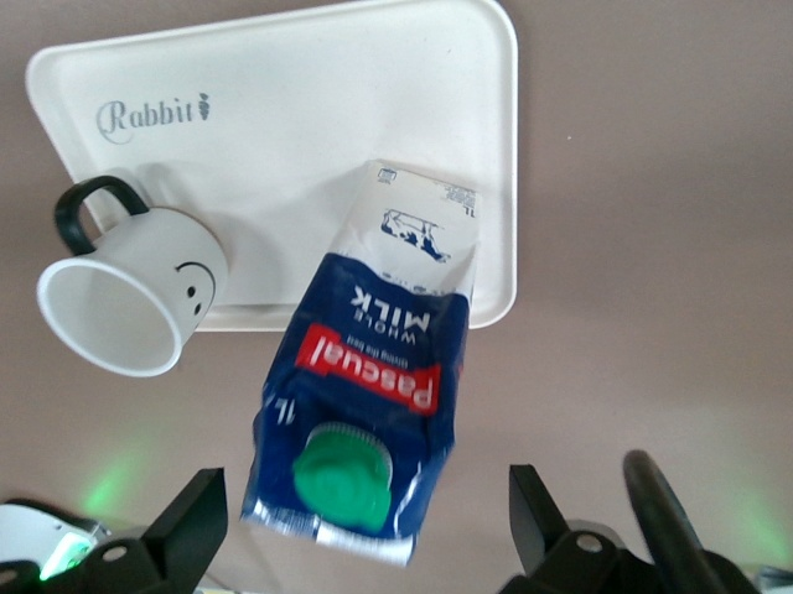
(1) How far to the side of the end effector does the tray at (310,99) lie? (Unit: millimetres) Format: JSON Use signs: + is right.
Solution: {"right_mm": -42}
(2) distance gripper fingertips→the milk? (Unit: millimetres) Format: JSON
Solution: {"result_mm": 38}
(3) Should the arm shift up or down, in the image from its camera, to be aimed at the tray? Format: JSON
Solution: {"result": "up"}
